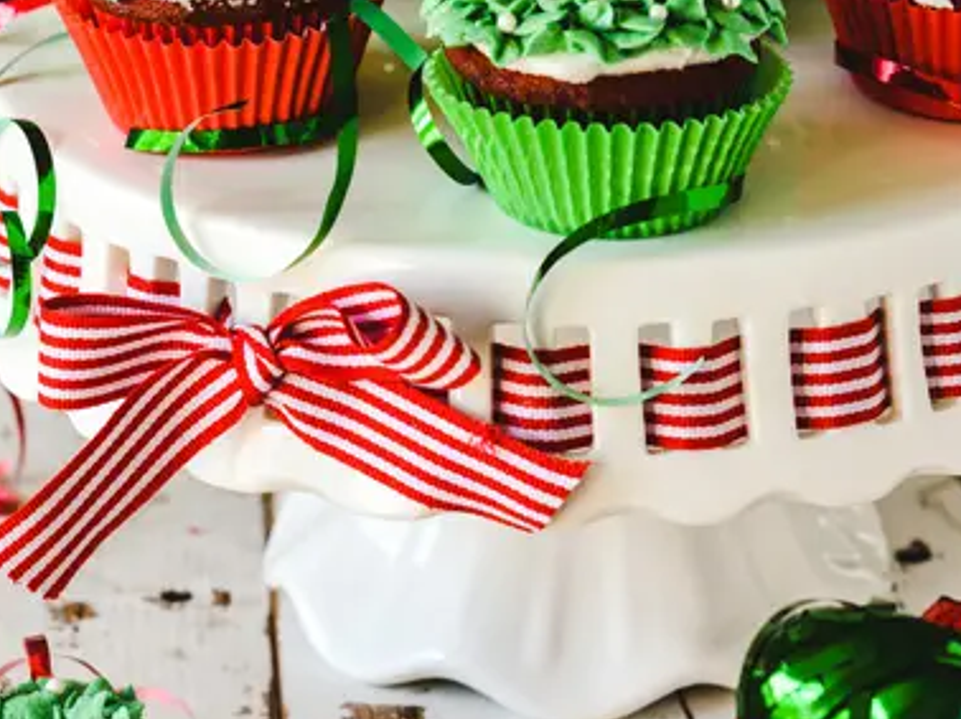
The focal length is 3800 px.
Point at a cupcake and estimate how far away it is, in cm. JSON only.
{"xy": [603, 69], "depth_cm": 72.1}
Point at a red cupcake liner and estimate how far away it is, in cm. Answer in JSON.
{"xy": [204, 64], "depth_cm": 75.3}
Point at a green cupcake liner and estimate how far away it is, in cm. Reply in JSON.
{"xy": [603, 156], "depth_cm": 72.3}
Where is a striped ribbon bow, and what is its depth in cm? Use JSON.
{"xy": [280, 367], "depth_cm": 72.5}
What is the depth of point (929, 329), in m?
0.735
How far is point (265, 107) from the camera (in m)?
0.761
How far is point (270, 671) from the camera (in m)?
0.817
